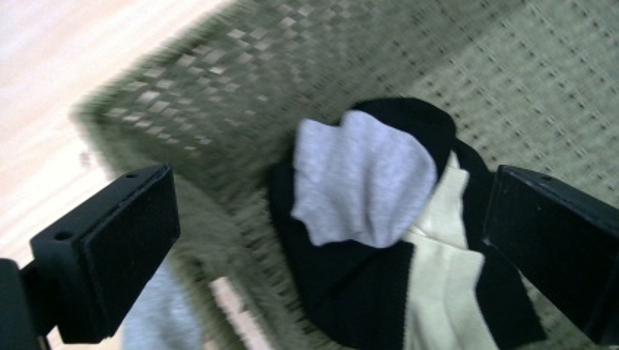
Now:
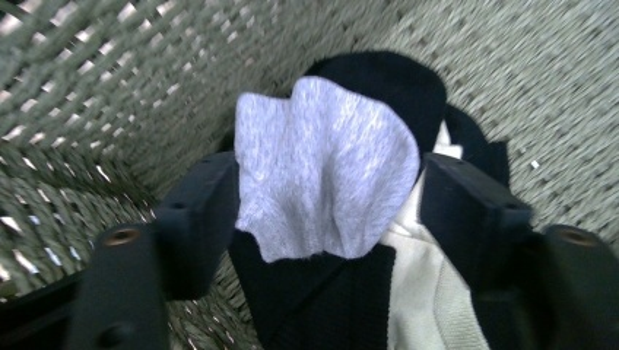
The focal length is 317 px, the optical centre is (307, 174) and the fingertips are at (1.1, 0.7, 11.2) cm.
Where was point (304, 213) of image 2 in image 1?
[351, 205]
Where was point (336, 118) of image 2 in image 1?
[373, 142]
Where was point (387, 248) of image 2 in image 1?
[409, 245]
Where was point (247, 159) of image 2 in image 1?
[306, 166]
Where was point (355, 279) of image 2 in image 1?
[383, 263]
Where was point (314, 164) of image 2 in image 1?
[360, 170]
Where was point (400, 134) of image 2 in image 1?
[422, 157]
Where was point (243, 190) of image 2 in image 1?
[300, 189]
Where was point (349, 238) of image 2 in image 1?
[380, 232]
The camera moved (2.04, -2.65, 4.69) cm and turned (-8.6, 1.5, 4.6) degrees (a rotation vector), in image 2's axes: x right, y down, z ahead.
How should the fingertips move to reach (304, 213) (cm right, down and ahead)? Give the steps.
In image 1: (351, 205)
Lens distortion: small
Corrected for the turn = (351, 205) rotated by (8.6, -1.5, -4.6) degrees = (343, 154)
Disparity in y = 154 - 213 = -59 px
Pixels from centre = 154 - 174 = -20 px
Depth = (focal length * move down - pixels from centre * move ahead) / disparity = (317 * (-2.65) - (-20) * 4.69) / (-59) = (-840.05 - (-93.8)) / (-59) = -746.25 / (-59) = 12.6 cm
Right of the camera = (x - centre x) * depth / focal length = (304 - 307) * 12.6 / 317 = -0.1 cm
Down from the camera = (y - centre y) * depth / focal length = (213 - 174) * 12.6 / 317 = 1.6 cm
Offset = (right, down, depth) - fingertips = (-0.1, 1.6, 12.6) - (1.1, 0.7, 11.2) = (-1.2, 0.9, 1.4) cm
Would the fingertips close on that exact spot? maybe
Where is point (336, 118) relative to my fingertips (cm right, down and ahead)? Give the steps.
In image 1: (373, 142)
Lens distortion: small
Corrected for the turn = (373, 142) rotated by (8.6, -1.5, -4.6) degrees = (361, 88)
Disparity in y = 88 - 118 = -30 px
Pixels from centre = 88 - 174 = -86 px
Depth = (focal length * move down - pixels from centre * move ahead) / disparity = (317 * (-2.65) - (-86) * 4.69) / (-30) = (-840.05 - (-403.34)) / (-30) = -436.71 / (-30) = 14.6 cm
Right of the camera = (x - centre x) * depth / focal length = (336 - 307) * 14.6 / 317 = 1.3 cm
Down from the camera = (y - centre y) * depth / focal length = (118 - 174) * 14.6 / 317 = -2.6 cm
Offset = (right, down, depth) - fingertips = (1.3, -2.6, 14.6) - (1.1, 0.7, 11.2) = (0.2, -3.3, 3.4) cm
Would the fingertips close on that exact spot? no
